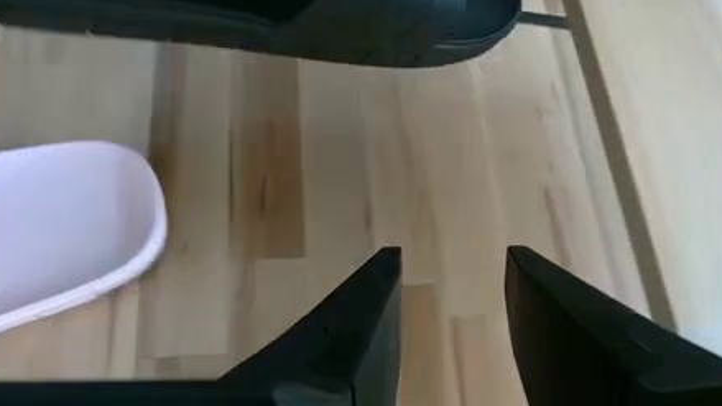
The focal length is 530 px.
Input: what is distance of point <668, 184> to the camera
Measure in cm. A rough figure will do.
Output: 23 cm.
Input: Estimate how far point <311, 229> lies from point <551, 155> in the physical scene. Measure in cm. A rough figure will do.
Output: 20 cm.
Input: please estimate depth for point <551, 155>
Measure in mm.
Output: 401 mm.
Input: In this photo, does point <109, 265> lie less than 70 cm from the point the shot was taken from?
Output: Yes.
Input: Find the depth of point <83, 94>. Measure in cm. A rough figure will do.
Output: 32 cm.
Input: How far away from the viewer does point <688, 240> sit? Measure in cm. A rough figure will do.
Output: 22 cm.
